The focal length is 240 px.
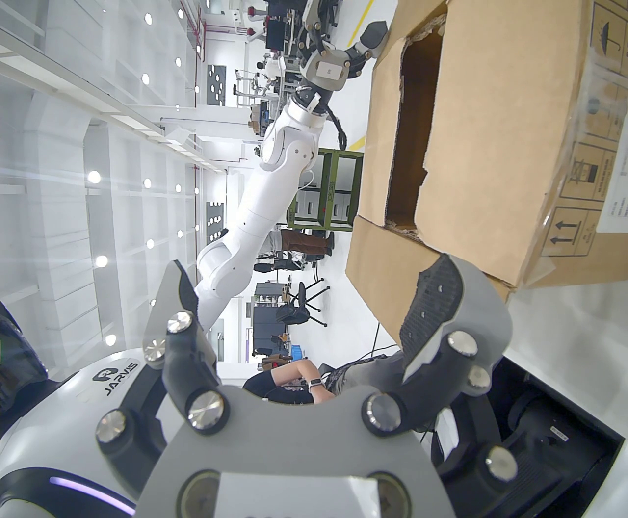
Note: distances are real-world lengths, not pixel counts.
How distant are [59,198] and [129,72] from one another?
97.95 inches

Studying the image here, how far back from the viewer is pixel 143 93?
4.161 metres

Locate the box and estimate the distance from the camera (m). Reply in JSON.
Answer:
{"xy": [491, 123], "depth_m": 0.155}

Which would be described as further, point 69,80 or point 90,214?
point 90,214

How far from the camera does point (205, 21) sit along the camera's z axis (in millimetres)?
5399

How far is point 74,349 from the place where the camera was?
3.495 m

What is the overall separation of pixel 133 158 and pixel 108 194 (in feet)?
3.129

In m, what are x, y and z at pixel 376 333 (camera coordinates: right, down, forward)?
(0.603, 0.677, 1.972)

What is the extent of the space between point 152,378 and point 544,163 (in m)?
0.222

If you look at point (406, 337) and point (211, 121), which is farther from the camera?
point (211, 121)

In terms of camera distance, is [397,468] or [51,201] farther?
[51,201]

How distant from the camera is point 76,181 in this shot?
3.303 meters

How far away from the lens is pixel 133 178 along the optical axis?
4382mm

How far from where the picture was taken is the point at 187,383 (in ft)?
0.217

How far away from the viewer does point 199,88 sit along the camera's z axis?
229.93 inches

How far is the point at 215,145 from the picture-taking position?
20.382 feet

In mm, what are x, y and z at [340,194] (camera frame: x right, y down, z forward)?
(341, -569, 2268)

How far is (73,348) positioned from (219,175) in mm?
4878
